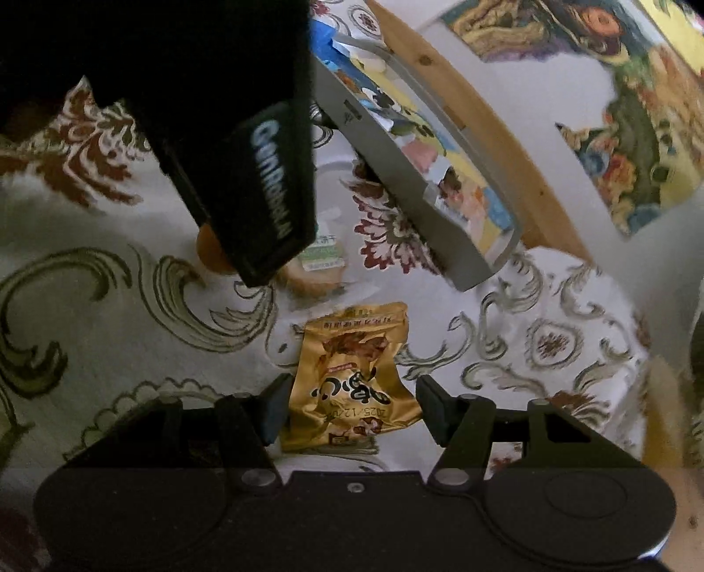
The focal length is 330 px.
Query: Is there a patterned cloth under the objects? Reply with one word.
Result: Yes
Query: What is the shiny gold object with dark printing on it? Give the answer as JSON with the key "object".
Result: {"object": "snack packet"}
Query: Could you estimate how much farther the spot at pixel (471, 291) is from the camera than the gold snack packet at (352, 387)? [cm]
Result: 13.6
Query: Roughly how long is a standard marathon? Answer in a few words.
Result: About 42 kilometres
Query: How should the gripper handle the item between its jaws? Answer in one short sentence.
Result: Close the jaws gently so the thin wrapper and whatever is inside don't get crushed.
